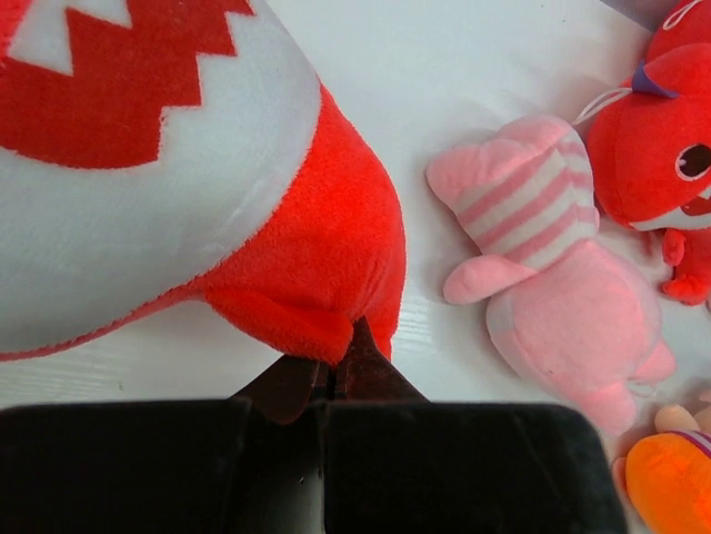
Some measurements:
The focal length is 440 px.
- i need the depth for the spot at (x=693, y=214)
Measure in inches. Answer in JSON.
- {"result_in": 12.0}
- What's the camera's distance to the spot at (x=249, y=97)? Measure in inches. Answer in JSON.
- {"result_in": 3.3}
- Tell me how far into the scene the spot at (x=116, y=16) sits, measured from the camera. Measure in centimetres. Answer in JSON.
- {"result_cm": 7.1}
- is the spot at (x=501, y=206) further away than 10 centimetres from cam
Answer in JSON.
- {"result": true}
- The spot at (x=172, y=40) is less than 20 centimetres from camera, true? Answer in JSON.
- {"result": true}
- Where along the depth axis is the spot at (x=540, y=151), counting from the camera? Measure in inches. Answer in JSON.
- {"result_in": 9.6}
